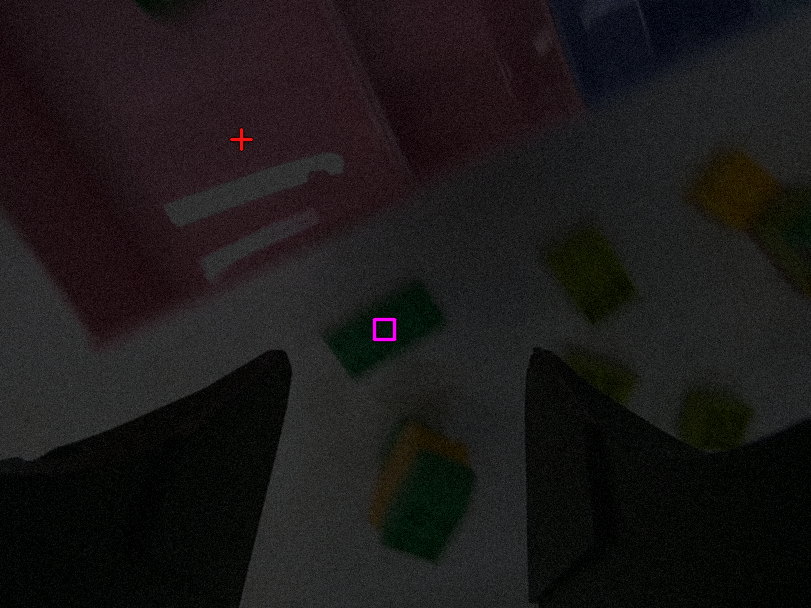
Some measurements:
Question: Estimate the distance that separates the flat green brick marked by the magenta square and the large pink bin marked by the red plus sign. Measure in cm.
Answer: Around 12.5 centimeters

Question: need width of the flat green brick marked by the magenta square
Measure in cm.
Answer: Around 3.2 centimeters

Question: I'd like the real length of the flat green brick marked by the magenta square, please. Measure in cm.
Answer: Around 6.6 centimeters

